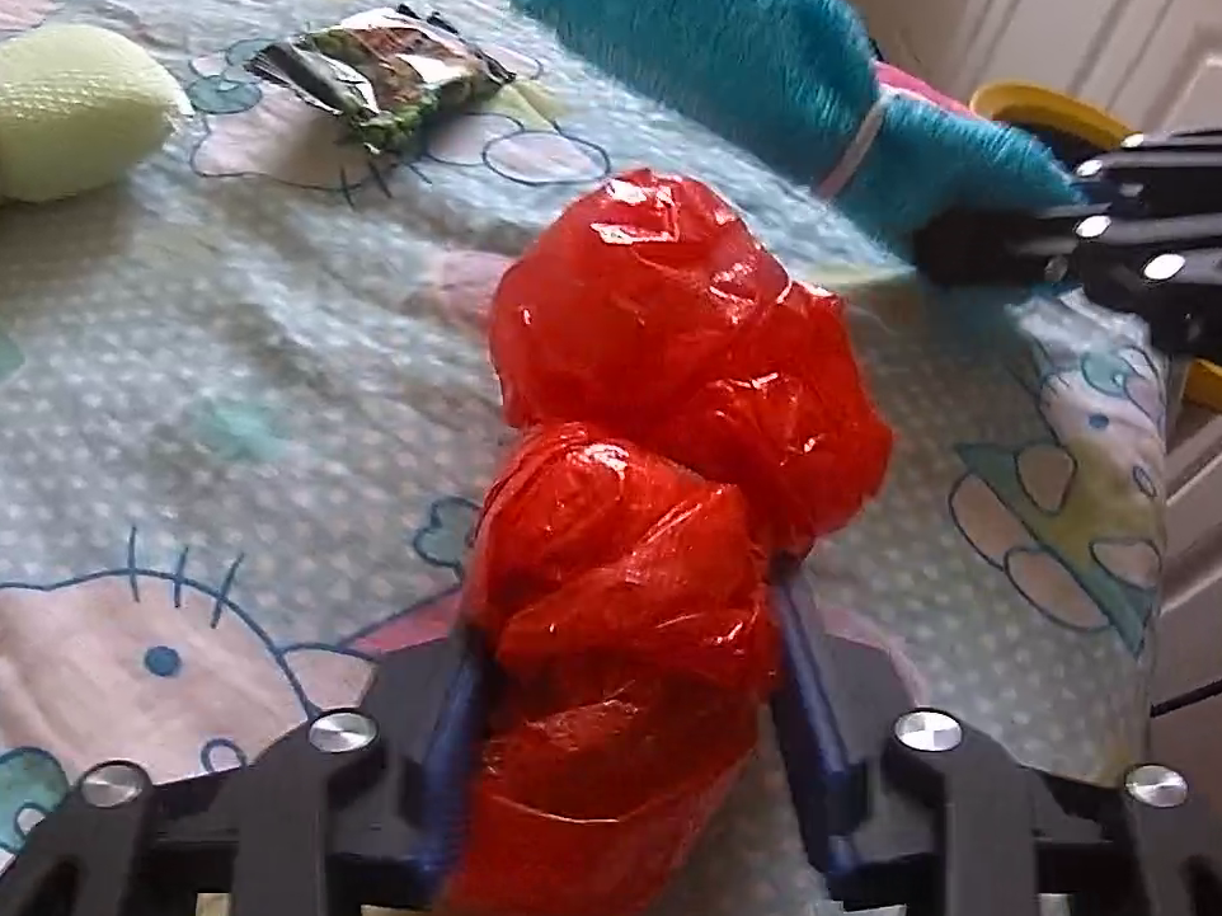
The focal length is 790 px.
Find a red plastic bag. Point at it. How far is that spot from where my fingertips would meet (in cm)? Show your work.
Where the fingertips would meet: pixel (622, 605), depth ≈ 13.1 cm
Red plastic bag: pixel (642, 318), depth ≈ 11.3 cm
Ahead = object depth − fingertip depth = 11.3 − 13.1 = -1.8 cm
Right of the fingertips ≈ 0.3 cm
Down from the fingertips ≈ -4.7 cm
Straight-line distance = √(ahead² + right² + down²) = √((-1.8)² + 0.3² + (-4.7)²) = 5.0 cm
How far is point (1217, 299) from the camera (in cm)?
11.3
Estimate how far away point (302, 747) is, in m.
0.071
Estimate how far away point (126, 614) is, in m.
0.114
